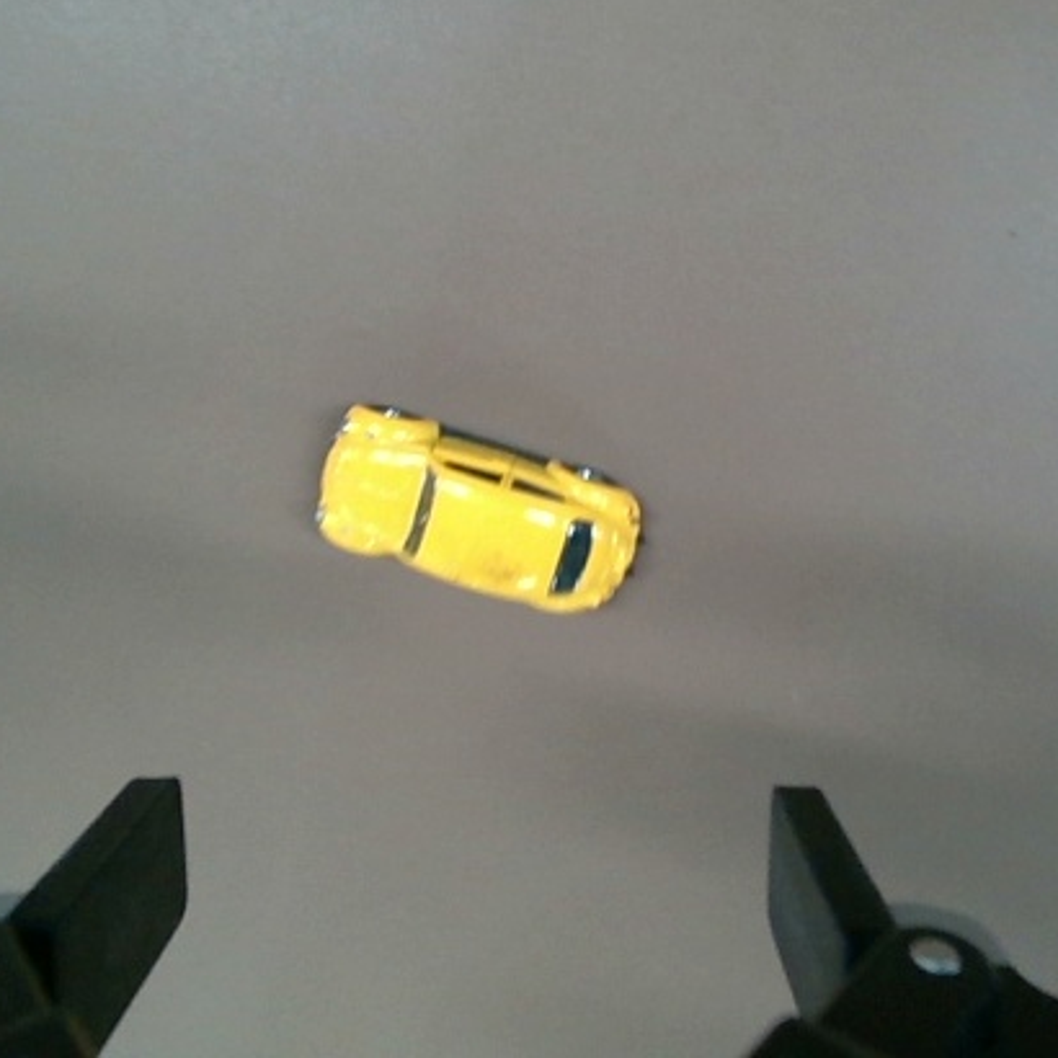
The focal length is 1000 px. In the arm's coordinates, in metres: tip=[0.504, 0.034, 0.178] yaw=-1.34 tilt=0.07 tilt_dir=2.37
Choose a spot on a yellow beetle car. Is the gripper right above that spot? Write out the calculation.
Yellow beetle car: at (489, 517)
Spot straight below the gripper: (543, 551)
Error right in the image ~ -0.017 m
Error up in the image ~ 0.011 m
Image right, in the arm's axes = (cos(yaw), sin(yaw)) = (cos(-1.34), sin(-1.34)) = (0.229, -0.973)
Image up, in the arm's axes = (-sin(yaw), cos(yaw)) = (0.973, 0.229)
Move = error right * image right + error up * image up = -0.017 * (0.229, -0.973) + 0.011 * (0.973, 0.229) = (0.007, 0.019) m
New position = tip + move = (0.504, 0.034) + (0.007, 0.019) = (0.511, 0.053) m
Length of the move = sqrt(0.007**2 + 0.019**2) = 0.02025 m
Lined up (within 0.02 m)? 0.02025 >= 0.02, so no
